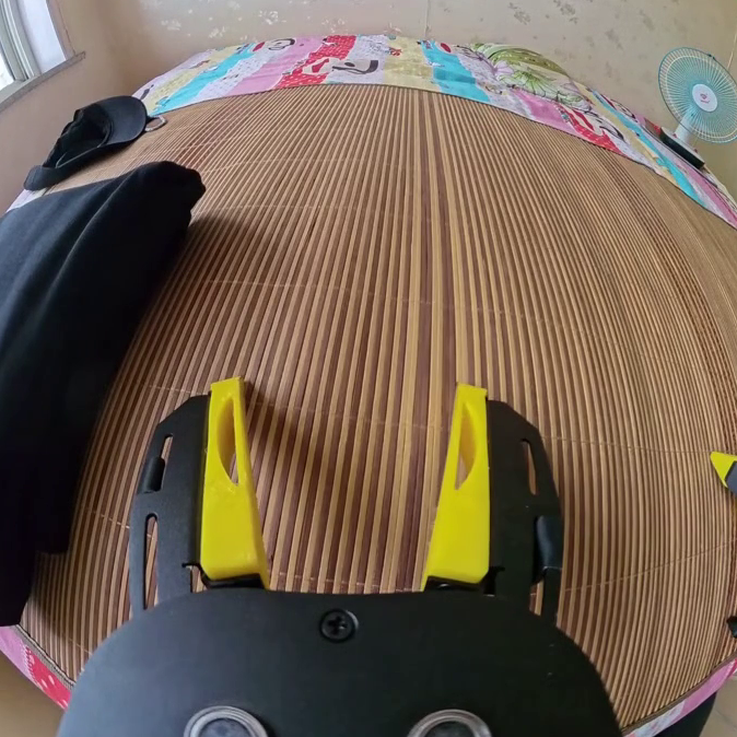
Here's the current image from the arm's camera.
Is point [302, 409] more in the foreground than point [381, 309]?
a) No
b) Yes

b)

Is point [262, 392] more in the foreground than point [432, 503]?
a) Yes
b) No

b)

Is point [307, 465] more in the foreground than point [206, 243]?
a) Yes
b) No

a)

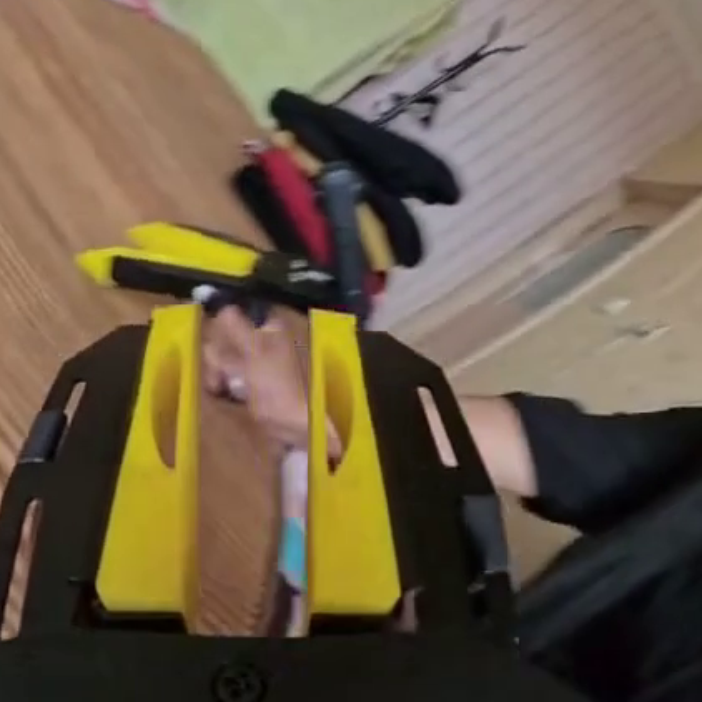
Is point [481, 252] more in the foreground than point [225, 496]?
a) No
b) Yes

a)

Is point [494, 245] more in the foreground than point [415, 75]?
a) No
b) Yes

a)

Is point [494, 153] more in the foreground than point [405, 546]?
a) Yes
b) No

b)

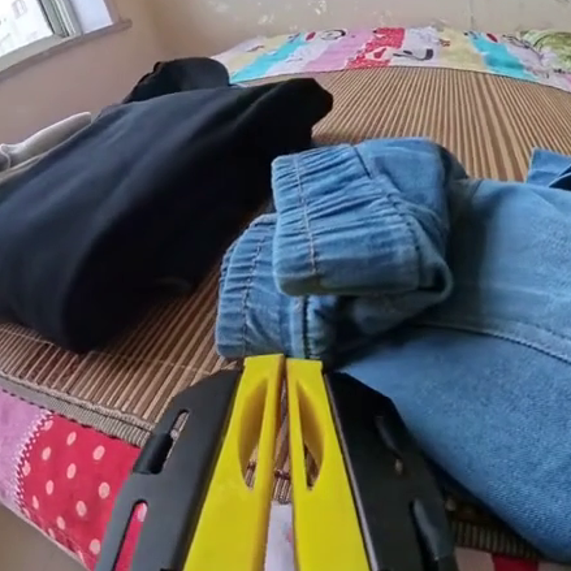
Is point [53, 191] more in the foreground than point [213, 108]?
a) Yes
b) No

a)

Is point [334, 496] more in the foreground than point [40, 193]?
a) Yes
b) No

a)

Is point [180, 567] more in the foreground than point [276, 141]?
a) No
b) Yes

b)

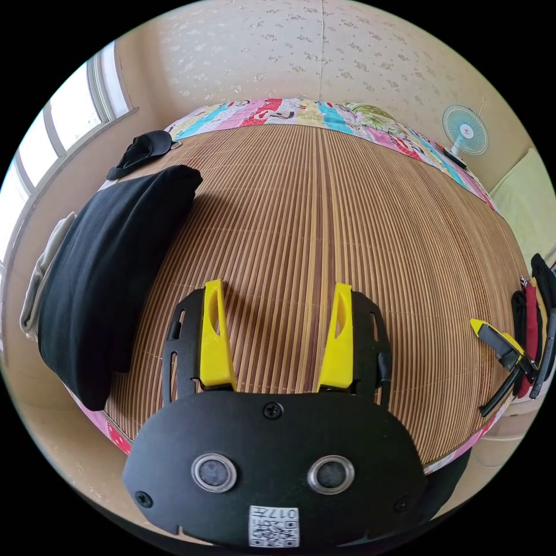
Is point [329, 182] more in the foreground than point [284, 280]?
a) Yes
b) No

b)

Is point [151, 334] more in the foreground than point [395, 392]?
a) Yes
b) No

b)

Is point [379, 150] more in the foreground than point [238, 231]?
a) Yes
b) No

b)

